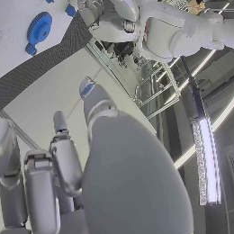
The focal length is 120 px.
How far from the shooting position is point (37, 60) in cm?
31.8

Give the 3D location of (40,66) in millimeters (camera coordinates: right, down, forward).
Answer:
(-266, -157, 373)

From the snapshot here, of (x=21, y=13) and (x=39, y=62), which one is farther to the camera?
(x=39, y=62)

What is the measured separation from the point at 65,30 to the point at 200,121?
2.453ft

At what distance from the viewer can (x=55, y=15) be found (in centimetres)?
22.7

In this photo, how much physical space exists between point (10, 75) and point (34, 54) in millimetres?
80

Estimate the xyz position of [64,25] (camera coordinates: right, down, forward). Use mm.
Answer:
(-145, -224, 308)

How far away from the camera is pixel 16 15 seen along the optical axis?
4.95 inches

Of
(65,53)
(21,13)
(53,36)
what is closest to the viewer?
(21,13)

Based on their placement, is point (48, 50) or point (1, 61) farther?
point (48, 50)

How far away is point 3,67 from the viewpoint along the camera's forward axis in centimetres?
16.9

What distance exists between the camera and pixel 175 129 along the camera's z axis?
111.77 inches

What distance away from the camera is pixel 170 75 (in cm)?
139.5

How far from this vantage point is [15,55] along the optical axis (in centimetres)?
18.5

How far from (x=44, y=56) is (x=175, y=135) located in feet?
9.803

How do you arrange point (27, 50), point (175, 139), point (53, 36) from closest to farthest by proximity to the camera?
1. point (27, 50)
2. point (53, 36)
3. point (175, 139)

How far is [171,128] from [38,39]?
3113 mm

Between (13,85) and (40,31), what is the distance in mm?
175

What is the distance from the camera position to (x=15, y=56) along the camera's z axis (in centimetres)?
18.8

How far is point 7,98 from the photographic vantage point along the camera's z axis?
27.2 centimetres

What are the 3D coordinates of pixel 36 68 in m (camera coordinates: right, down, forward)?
(-0.271, -0.144, 0.353)

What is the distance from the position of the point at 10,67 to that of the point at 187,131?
312.5 cm

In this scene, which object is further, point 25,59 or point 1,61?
point 25,59
